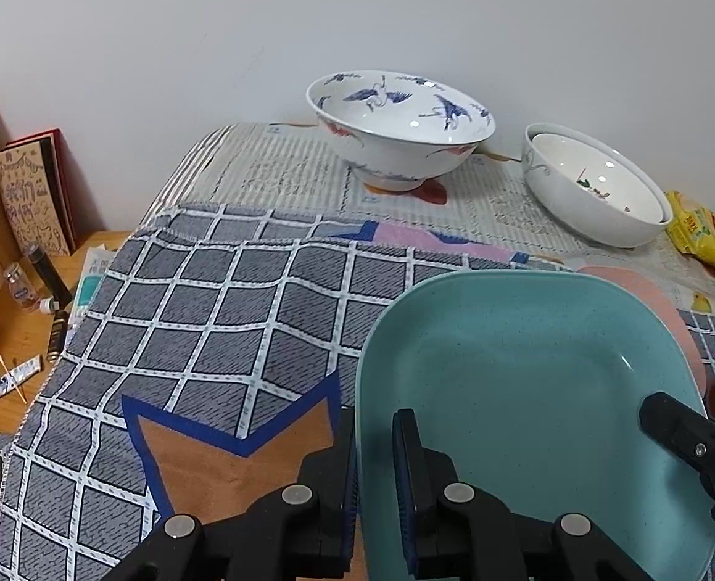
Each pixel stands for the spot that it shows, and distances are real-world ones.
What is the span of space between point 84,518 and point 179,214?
24.9cm

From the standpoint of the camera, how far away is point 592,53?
1.100ft

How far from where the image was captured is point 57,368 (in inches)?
7.48

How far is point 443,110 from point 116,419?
412 mm

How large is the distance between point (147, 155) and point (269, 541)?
55.9 cm

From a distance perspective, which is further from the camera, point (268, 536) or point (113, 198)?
point (113, 198)

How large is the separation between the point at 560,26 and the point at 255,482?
0.525 m

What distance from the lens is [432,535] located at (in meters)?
0.067

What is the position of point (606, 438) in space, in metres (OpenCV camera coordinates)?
(0.105, 0.060, 0.126)

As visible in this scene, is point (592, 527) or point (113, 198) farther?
point (113, 198)

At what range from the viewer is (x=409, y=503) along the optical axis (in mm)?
73

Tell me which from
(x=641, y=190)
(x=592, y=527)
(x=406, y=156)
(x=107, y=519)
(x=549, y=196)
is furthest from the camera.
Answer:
(x=641, y=190)

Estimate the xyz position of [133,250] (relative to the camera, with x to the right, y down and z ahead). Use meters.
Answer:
(-0.181, -0.036, 0.268)

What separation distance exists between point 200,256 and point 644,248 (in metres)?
0.485

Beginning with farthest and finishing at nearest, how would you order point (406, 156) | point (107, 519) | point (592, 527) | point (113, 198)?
point (113, 198), point (406, 156), point (107, 519), point (592, 527)

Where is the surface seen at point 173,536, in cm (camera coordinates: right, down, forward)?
(-3.8, 4.8, 5.8)

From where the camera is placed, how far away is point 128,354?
0.681 feet

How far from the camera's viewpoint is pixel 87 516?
0.133 metres

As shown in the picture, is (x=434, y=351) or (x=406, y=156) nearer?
(x=434, y=351)

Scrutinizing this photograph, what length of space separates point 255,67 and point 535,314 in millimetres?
420

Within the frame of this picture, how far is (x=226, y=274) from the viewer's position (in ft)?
0.862

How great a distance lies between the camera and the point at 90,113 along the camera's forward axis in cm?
40.8

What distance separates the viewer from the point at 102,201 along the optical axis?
51.9 cm
